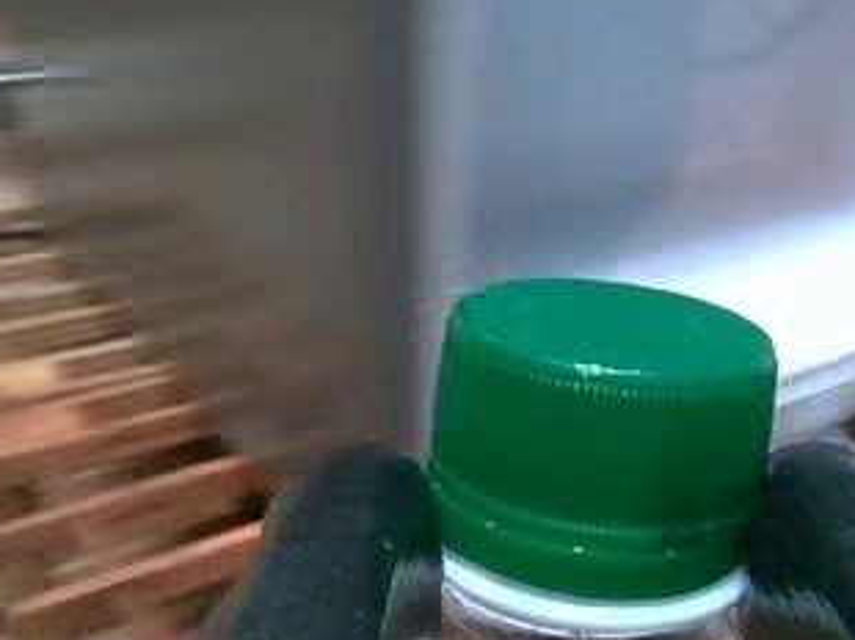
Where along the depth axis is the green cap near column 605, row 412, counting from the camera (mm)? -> The camera is 83 mm from the green cap near column 605, row 412.
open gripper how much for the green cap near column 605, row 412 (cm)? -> About 2.7 cm, judging by the image.
